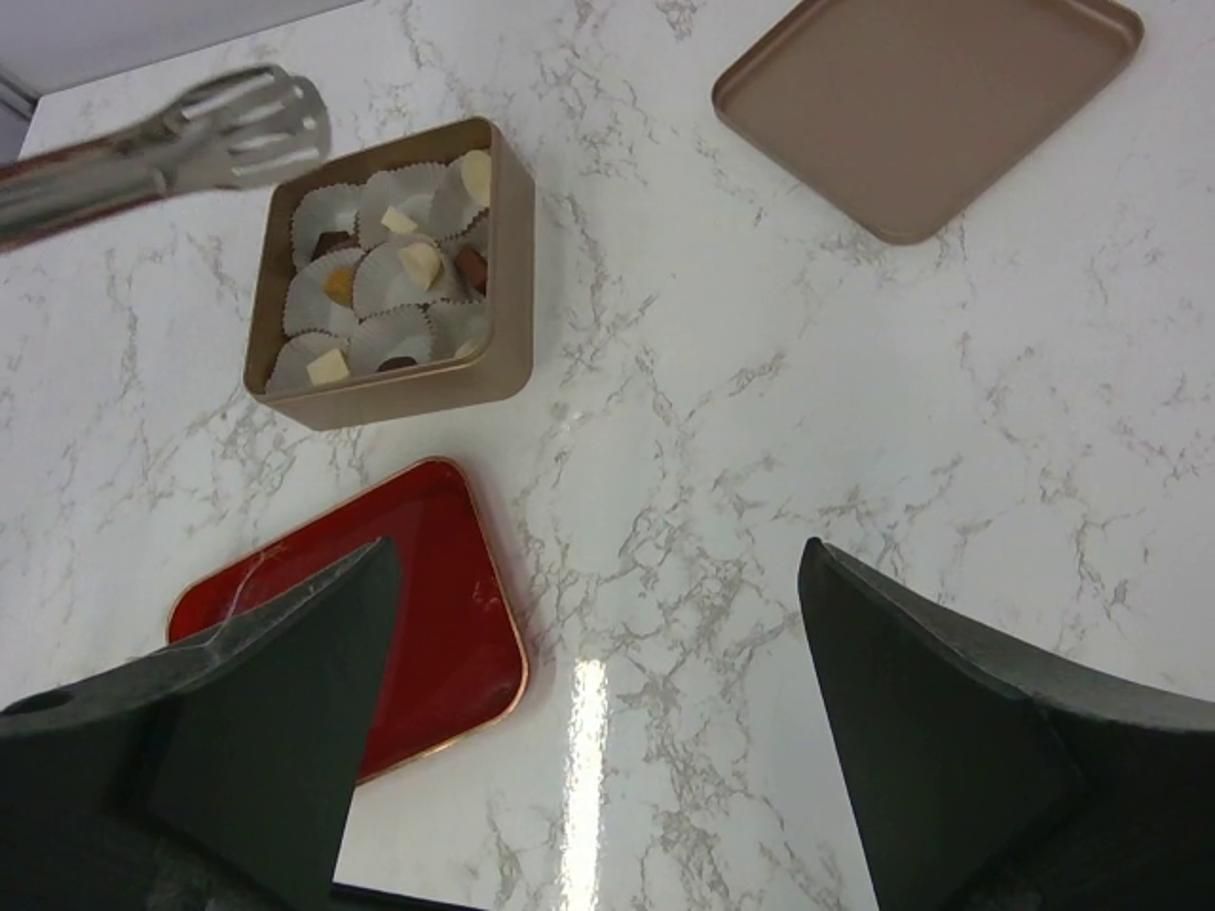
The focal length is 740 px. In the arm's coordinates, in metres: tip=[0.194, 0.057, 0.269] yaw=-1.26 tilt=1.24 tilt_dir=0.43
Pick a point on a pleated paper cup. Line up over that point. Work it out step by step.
Pleated paper cup: pixel (399, 333)
Going straight down, the gripper lands at: (772, 662)
Offset right in the image ≈ -0.224 m
Offset up in the image ≈ 0.219 m
Image right, in the arm's axes = (cos(yaw), sin(yaw)) = (cos(-1.26), sin(-1.26)) = (0.306, -0.952)
Image up, in the arm's axes = (-sin(yaw), cos(yaw)) = (0.952, 0.306)
Move = offset right × image right + offset up × image up = -0.224 × (0.306, -0.952) + 0.219 × (0.952, 0.306) = (0.140, 0.280) m
Goal = tip + move = (0.194, 0.057) + (0.140, 0.280) = (0.334, 0.337) m
Length of the move = √(0.140² + 0.280²) = 0.313 m
Lined up before the move (within 0.02 m)? 0.313 ≥ 0.02, so no
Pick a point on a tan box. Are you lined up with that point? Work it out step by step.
Tan box: pixel (496, 371)
Going straight down, the gripper lands at: (772, 662)
Offset right in the image ≈ -0.147 m
Offset up in the image ≈ 0.175 m
Image right, in the arm's axes = (cos(yaw), sin(yaw)) = (cos(-1.26), sin(-1.26)) = (0.306, -0.952)
Image up, in the arm's axes = (-sin(yaw), cos(yaw)) = (0.952, 0.306)
Move = offset right × image right + offset up × image up = -0.147 × (0.306, -0.952) + 0.175 × (0.952, 0.306) = (0.122, 0.193) m
Goal = tip + move = (0.194, 0.057) + (0.122, 0.193) = (0.316, 0.250) m
Length of the move = √(0.122² + 0.193²) = 0.228 m
Lined up (within 0.02 m)? 0.228 ≥ 0.02, so no
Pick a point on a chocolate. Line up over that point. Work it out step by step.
Chocolate: pixel (469, 264)
Going straight down, the gripper lands at: (772, 662)
Offset right in the image ≈ -0.177 m
Offset up in the image ≈ 0.265 m
Image right, in the arm's axes = (cos(yaw), sin(yaw)) = (cos(-1.26), sin(-1.26)) = (0.306, -0.952)
Image up, in the arm's axes = (-sin(yaw), cos(yaw)) = (0.952, 0.306)
Move = offset right × image right + offset up × image up = -0.177 × (0.306, -0.952) + 0.265 × (0.952, 0.306) = (0.198, 0.250) m
Goal = tip + move = (0.194, 0.057) + (0.198, 0.250) = (0.392, 0.307) m
Length of the move = √(0.198² + 0.250²) = 0.319 m
Lined up before the move (within 0.02 m)? 0.319 ≥ 0.02, so no
